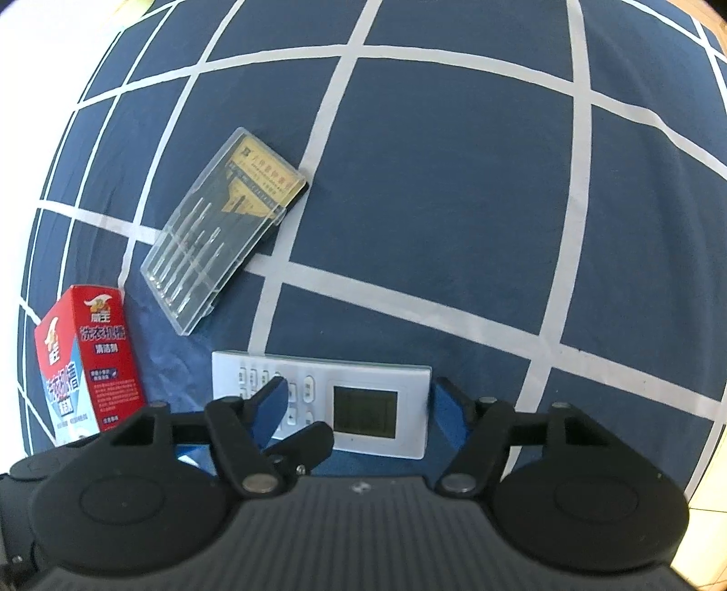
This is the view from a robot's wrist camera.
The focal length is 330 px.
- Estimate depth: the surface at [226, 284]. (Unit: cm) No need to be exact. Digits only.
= 20
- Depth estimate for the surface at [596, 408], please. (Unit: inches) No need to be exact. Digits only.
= 5
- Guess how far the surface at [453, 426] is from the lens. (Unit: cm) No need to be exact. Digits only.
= 10
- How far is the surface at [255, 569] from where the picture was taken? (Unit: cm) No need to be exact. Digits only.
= 3
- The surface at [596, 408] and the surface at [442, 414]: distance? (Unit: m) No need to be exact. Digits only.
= 0.10
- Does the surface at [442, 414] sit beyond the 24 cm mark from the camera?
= no
